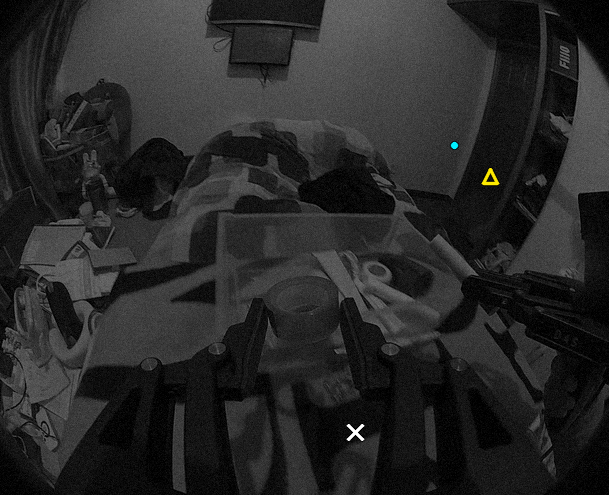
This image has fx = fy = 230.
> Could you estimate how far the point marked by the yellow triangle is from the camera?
Approximately 62.8 in.
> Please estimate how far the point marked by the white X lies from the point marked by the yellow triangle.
Approximately 92.8 in.
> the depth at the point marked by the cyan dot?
Approximately 72.9 in.
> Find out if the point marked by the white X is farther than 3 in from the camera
Yes.
